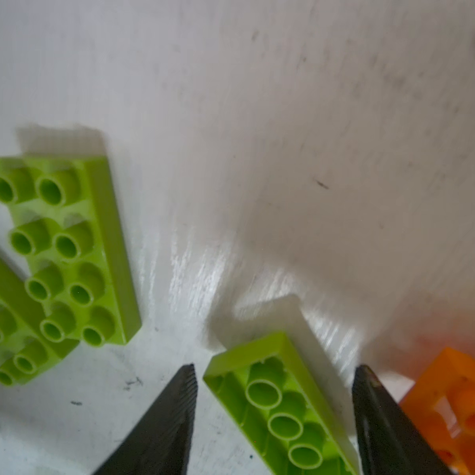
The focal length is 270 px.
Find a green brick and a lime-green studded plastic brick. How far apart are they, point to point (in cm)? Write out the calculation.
Green brick: pixel (56, 192), depth ~ 8.4 cm
Lime-green studded plastic brick: pixel (257, 378), depth ~ 9.1 cm
Difference in the image plane ~ 8.6 cm
Depth difference = 9.1 - 8.4 = 0.7 cm
Straight-line distance = sqrt(difference in the image plane**2 + depth difference**2) = sqrt(8.6**2 + 0.7**2) = 8.6 cm
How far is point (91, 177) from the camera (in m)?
0.081
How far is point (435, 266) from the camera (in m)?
0.085
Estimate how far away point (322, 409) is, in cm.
9.8
